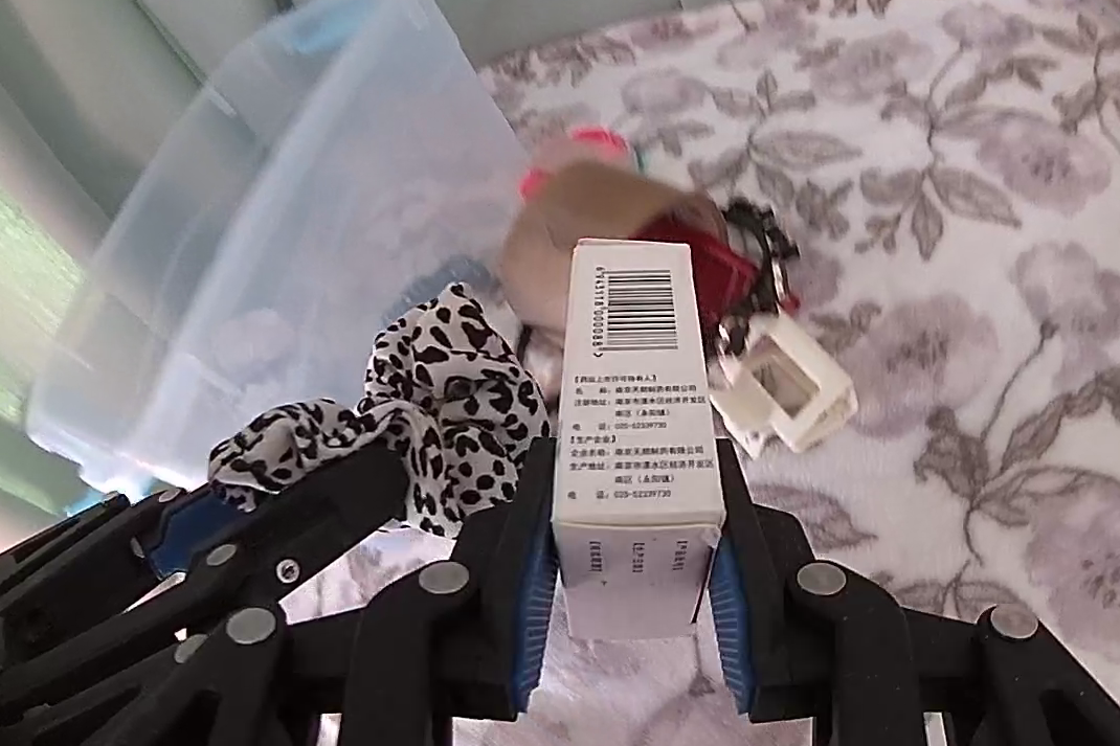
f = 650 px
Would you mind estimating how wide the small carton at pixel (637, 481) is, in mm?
24 millimetres
